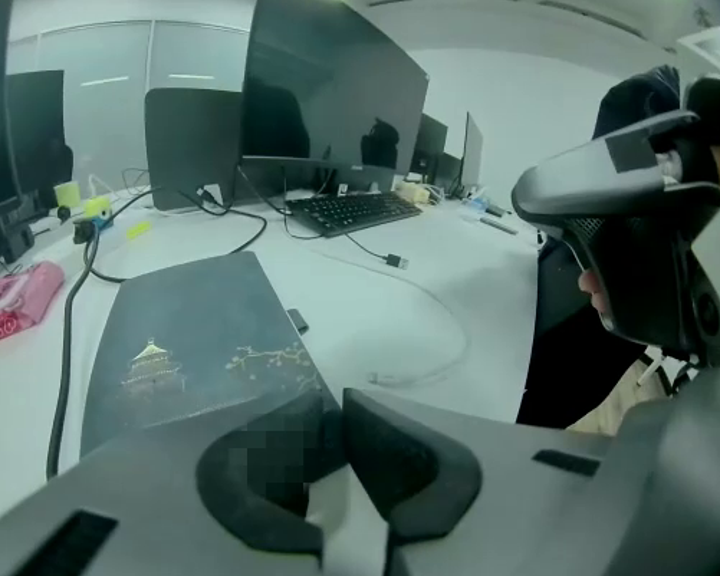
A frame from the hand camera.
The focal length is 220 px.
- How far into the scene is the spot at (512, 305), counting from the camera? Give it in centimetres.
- ~28.4 cm
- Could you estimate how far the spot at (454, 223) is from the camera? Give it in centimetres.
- ~67.4 cm
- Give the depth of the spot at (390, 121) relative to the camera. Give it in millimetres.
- ~537 mm
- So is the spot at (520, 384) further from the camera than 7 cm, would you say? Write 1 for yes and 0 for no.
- 1
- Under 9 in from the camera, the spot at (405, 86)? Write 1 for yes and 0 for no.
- 0
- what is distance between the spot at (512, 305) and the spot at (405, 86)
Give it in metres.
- ~0.661 m
